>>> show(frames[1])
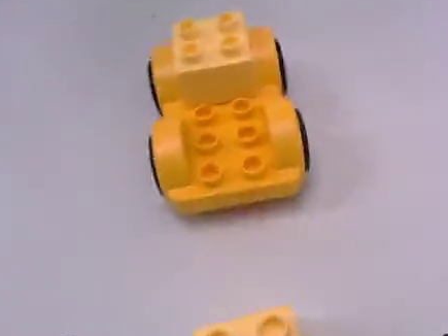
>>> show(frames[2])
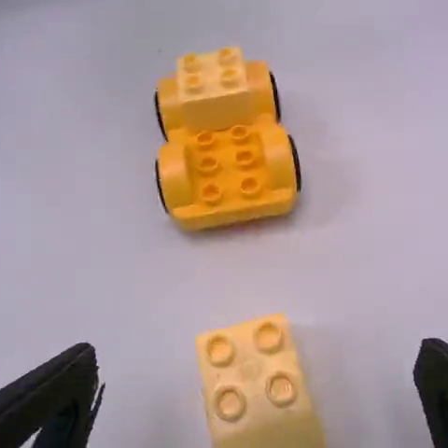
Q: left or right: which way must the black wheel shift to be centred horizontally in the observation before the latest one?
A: left
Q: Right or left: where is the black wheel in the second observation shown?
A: right
